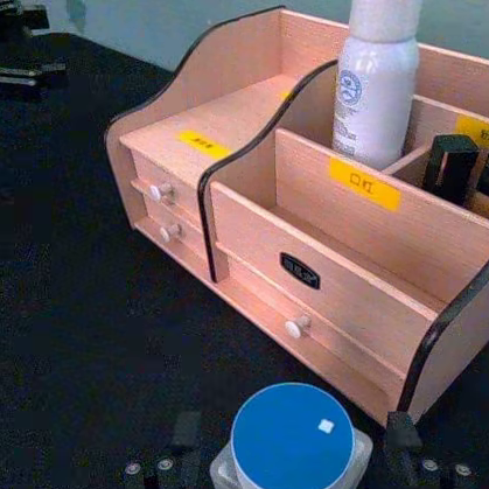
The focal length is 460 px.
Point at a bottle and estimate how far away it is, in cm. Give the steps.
Location: (377, 64)
Edge pixels: (337, 79), (414, 85)
Apparent size = √((414 − 337)² + (85 − 79)²) = 77 px
Physical size ≈ 4.2 cm
Distance = focal length × physical size / apparent size = 460 × 4.2 / 77 = 25.1 cm
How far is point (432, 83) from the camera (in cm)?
32.1
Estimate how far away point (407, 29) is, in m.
0.231
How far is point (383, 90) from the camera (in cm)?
24.6
